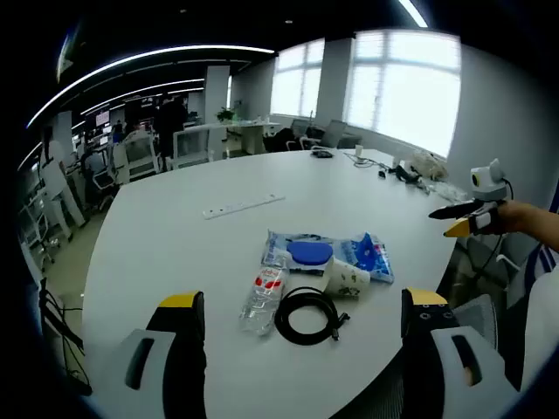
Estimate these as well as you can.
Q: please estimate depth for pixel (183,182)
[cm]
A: 73.6
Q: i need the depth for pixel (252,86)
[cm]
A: 443.0
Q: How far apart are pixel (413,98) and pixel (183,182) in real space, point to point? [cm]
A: 256.9
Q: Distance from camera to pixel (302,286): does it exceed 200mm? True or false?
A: true
